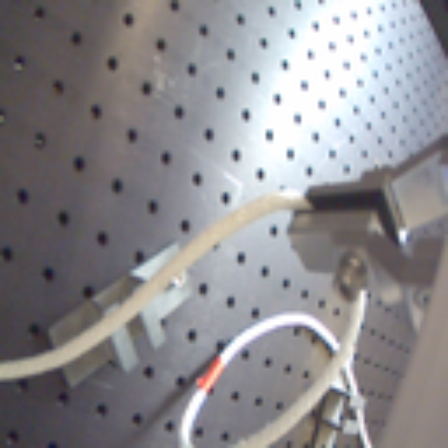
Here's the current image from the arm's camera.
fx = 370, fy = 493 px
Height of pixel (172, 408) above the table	0.0 centimetres.
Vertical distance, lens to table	20.7 centimetres.
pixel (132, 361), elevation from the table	2.8 centimetres.
